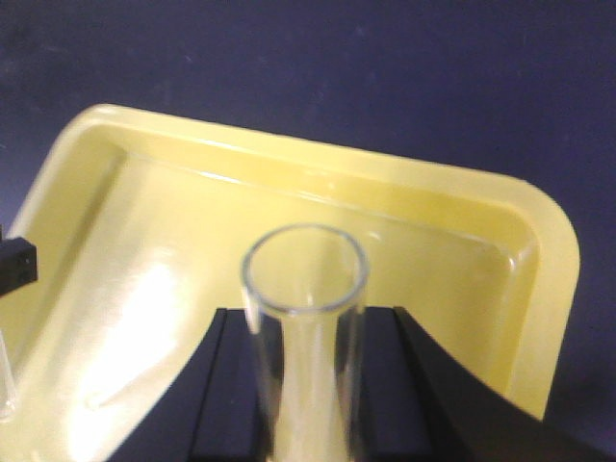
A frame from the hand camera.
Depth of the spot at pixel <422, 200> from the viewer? about 0.229m
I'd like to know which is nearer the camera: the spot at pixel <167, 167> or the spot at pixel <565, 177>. the spot at pixel <565, 177>
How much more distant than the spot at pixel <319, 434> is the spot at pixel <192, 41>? about 0.263m
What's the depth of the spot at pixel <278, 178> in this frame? about 0.277m
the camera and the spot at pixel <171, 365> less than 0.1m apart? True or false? false
